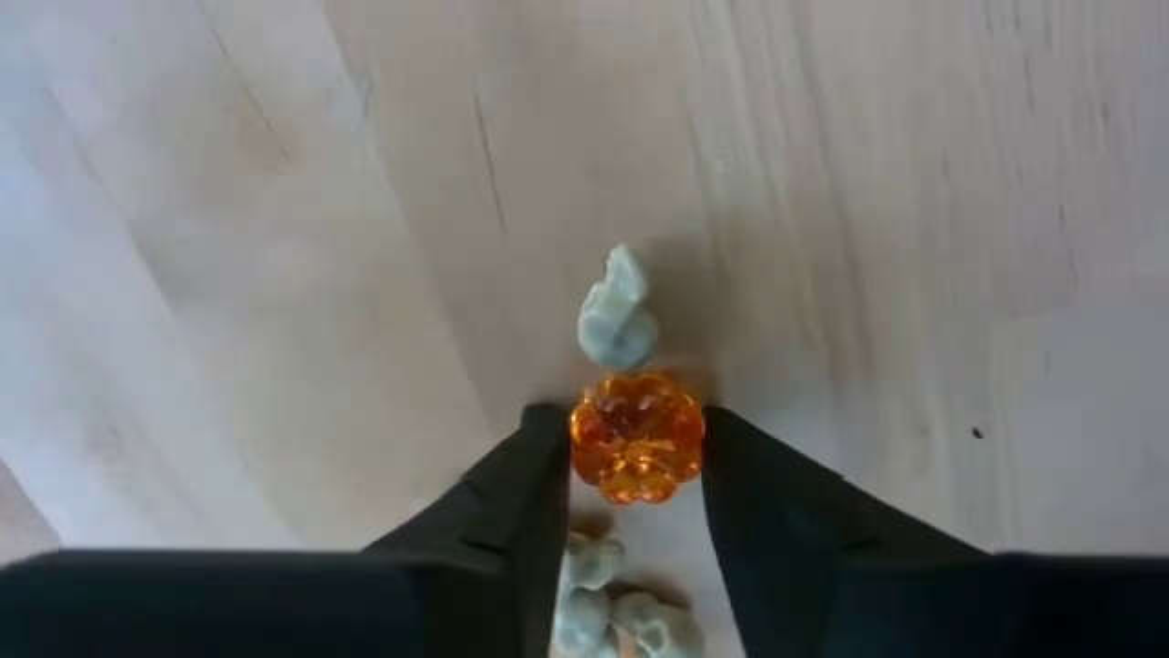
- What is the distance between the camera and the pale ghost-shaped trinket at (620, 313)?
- 88 mm
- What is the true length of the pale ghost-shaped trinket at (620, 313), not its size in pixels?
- 19 mm
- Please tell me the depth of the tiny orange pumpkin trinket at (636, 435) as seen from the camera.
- 87 mm
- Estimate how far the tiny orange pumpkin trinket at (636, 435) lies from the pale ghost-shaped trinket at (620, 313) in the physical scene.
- 18 mm
